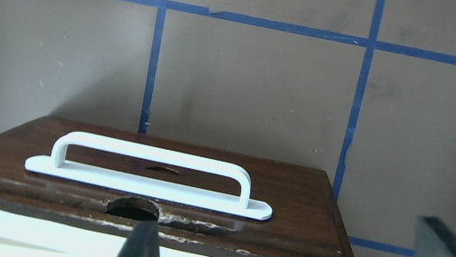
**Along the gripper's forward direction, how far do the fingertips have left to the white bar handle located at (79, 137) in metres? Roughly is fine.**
0.19

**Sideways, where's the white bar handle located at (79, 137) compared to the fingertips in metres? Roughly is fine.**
0.16 left

